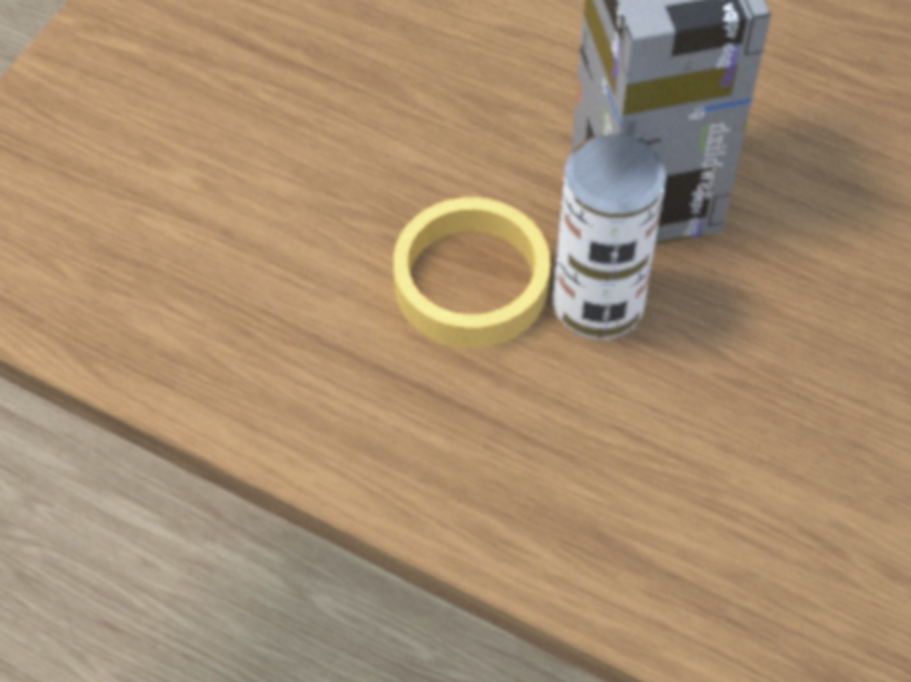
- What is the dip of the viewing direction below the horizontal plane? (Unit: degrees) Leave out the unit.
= 58
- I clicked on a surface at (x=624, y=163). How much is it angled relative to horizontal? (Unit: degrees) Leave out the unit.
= 0
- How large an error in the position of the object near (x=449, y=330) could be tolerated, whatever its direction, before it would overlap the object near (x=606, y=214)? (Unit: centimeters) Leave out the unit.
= 0.5
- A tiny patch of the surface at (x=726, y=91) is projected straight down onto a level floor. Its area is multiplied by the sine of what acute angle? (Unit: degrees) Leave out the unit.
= 0
